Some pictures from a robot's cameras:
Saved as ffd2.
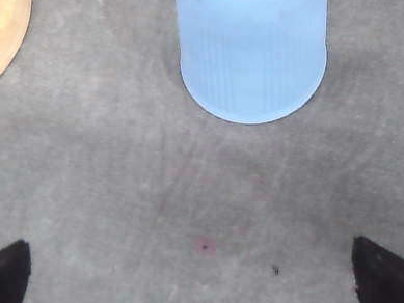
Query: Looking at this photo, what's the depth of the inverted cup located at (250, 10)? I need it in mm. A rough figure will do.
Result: Roughly 179 millimetres
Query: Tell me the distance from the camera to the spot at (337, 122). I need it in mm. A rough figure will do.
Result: Roughly 258 millimetres
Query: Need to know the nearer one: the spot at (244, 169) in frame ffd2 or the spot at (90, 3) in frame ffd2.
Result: The spot at (244, 169) in frame ffd2
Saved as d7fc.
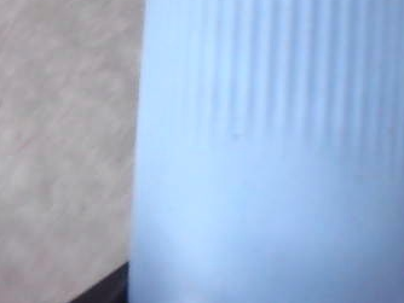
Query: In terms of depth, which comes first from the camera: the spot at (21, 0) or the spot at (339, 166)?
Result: The spot at (339, 166)
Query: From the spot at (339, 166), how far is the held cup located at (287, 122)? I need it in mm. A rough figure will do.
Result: Roughly 11 millimetres
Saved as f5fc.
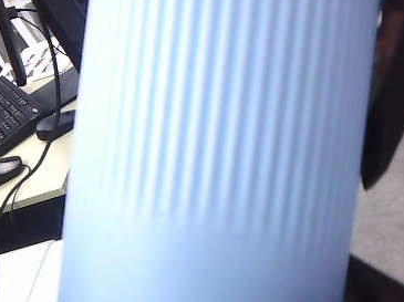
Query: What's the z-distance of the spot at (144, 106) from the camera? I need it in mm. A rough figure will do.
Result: Roughly 88 millimetres
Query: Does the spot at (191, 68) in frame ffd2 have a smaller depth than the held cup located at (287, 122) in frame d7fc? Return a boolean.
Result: False
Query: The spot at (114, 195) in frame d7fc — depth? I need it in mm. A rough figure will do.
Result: Roughly 339 millimetres
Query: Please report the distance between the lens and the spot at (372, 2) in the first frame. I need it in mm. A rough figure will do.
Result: Roughly 277 millimetres
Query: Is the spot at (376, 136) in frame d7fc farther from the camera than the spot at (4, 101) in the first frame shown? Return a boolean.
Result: False
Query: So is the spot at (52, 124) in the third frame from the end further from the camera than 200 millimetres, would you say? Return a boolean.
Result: True
